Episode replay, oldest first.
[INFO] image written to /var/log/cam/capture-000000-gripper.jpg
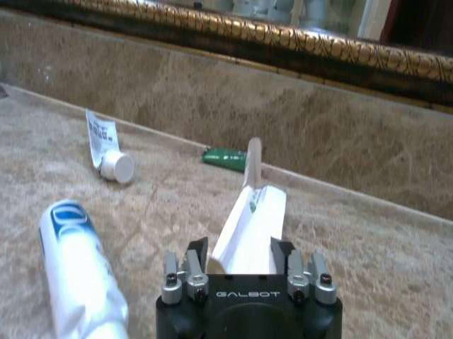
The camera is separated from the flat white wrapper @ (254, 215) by 262 mm.
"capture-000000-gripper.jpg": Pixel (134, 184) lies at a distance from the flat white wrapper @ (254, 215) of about 173 mm.
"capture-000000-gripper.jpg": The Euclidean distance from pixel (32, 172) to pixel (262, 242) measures 313 mm.
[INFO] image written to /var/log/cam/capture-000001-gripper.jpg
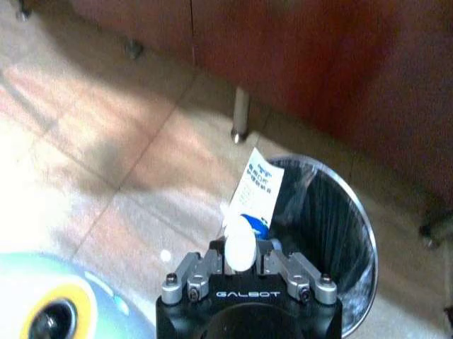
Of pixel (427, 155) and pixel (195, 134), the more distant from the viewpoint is pixel (195, 134).
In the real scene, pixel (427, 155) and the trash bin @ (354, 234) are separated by 239 mm, point to point.
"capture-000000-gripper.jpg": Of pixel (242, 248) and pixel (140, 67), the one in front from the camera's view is pixel (242, 248).
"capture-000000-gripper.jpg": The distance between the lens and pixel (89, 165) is 339 mm.
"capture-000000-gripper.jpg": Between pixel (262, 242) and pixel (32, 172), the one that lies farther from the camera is pixel (32, 172).
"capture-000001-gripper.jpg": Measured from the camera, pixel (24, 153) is 751 mm away.
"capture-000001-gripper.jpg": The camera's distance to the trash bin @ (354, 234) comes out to 404 mm.
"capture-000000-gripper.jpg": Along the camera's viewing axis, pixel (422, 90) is 320 mm out.
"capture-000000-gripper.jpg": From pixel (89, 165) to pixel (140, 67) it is 181 mm.
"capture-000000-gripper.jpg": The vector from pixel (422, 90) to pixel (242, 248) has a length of 311 mm.
